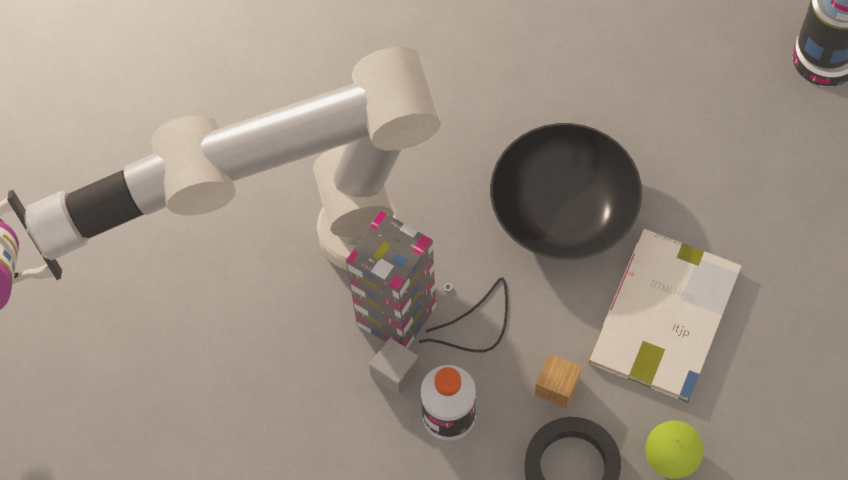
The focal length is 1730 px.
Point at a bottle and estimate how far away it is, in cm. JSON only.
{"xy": [448, 402], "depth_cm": 194.7}
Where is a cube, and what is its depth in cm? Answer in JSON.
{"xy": [557, 380], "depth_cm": 202.2}
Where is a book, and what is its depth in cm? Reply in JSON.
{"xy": [664, 315], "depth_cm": 207.9}
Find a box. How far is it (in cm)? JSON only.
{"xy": [392, 280], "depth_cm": 190.4}
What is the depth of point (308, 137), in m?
1.852
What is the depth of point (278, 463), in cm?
203.3
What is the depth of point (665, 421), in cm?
204.2
